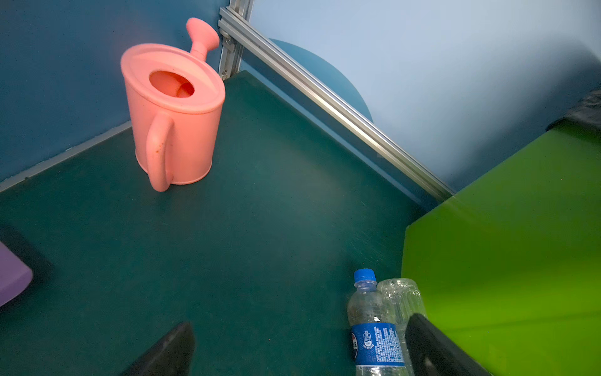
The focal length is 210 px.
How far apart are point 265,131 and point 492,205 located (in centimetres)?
38.1

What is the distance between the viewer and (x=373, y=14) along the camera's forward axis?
367 millimetres

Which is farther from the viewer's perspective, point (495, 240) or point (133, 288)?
point (495, 240)

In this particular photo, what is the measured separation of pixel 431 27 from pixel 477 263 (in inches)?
14.03

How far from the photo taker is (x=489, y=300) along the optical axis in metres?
0.25

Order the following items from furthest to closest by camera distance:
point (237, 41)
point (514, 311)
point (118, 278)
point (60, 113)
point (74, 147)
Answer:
point (237, 41), point (74, 147), point (60, 113), point (514, 311), point (118, 278)

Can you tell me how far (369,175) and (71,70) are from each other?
19.98 inches

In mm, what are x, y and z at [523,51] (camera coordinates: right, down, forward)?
(355, -222, 330)

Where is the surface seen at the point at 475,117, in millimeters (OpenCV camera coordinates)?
(341, -152, 400)

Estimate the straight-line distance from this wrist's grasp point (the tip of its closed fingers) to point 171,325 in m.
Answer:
0.18

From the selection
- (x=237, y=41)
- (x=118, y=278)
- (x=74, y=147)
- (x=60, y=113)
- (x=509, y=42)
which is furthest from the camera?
(x=237, y=41)

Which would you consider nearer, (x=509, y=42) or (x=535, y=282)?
(x=535, y=282)

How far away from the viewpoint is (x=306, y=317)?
27.3 cm

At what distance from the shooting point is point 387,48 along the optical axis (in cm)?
38.7

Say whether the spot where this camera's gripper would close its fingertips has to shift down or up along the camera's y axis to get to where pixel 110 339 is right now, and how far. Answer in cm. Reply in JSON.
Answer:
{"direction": "down", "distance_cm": 6.2}

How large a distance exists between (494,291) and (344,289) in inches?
6.93

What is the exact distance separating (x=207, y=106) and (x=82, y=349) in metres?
0.23

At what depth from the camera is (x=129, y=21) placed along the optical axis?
26.6 cm

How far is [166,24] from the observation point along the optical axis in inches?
12.27

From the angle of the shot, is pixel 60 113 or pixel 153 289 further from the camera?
pixel 60 113

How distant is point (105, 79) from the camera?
0.28 meters

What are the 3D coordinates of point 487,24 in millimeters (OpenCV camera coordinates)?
(297, -259, 328)

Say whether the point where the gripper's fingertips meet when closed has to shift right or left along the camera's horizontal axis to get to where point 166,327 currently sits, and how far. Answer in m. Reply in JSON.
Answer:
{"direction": "left", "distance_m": 0.128}

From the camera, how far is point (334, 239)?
357 millimetres

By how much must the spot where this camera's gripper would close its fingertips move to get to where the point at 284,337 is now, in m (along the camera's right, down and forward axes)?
(-0.013, 0.099, 0.156)

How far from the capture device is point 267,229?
0.31 m

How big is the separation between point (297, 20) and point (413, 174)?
14.78 inches
